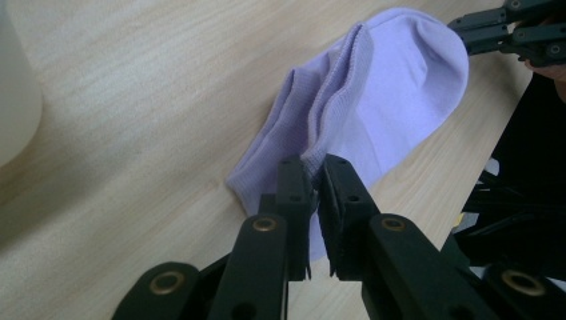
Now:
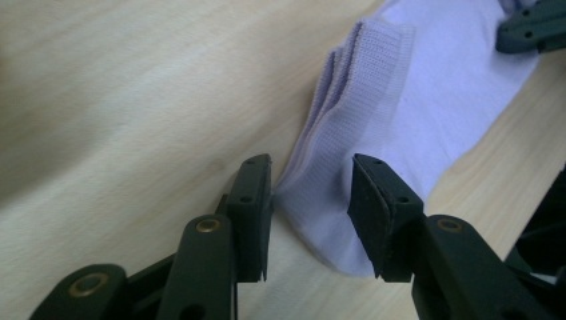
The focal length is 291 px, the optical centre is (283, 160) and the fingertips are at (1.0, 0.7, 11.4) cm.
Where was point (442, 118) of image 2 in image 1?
[375, 136]
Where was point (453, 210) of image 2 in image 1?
[399, 210]
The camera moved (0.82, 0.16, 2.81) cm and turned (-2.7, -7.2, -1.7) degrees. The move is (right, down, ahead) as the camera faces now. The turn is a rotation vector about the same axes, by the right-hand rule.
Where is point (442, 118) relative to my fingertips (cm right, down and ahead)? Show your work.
In image 1: (375, 136)
Lens distortion: small, but the point shifts too little to triangulate reliably
Estimated depth ≈ 14.3 cm
Right of the camera = (x - centre x) × depth / focal length = (442 - 283) × 14.3 / 291 = 7.8 cm
Down from the camera = (y - centre y) × depth / focal length = (118 - 160) × 14.3 / 291 = -2.1 cm
Offset = (right, down, depth) - fingertips = (7.8, -2.1, 14.3) - (1.0, 0.7, 11.4) = (6.8, -2.8, 2.9) cm
Would closing now pinch that exact spot? no
